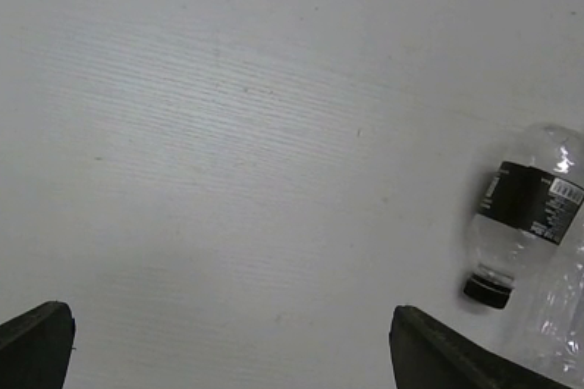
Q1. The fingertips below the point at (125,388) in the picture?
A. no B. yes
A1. A

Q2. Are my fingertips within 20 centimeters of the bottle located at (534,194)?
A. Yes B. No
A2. B

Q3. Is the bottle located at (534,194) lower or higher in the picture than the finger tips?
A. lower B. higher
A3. B

